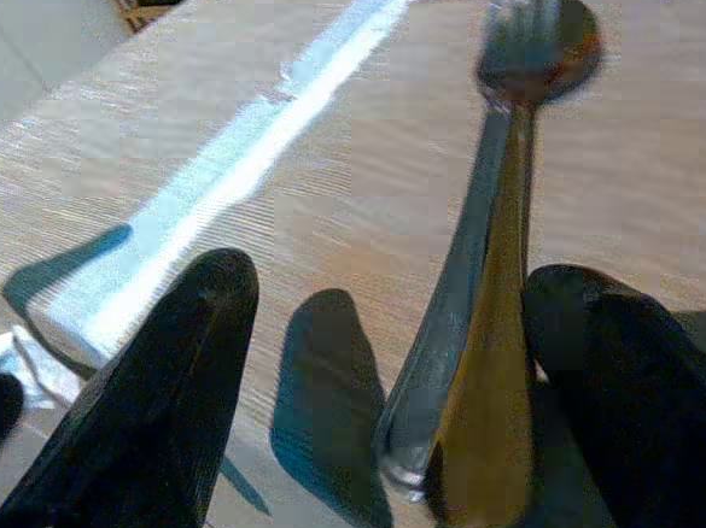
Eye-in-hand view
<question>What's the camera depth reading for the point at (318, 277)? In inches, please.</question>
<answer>Depth: 5.4 in.</answer>
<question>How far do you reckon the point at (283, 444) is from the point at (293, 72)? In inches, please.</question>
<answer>About 7.3 in, straight-line.</answer>
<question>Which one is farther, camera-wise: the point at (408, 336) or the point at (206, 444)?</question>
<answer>The point at (408, 336) is farther.</answer>
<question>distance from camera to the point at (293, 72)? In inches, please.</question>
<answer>Approximately 9.4 in.</answer>
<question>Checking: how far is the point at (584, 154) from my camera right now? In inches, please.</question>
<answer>Around 5.4 in.</answer>
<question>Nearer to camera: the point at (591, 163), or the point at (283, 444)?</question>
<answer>Going with the point at (283, 444).</answer>
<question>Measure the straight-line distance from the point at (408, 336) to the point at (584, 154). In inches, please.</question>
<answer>Around 2.9 in.</answer>
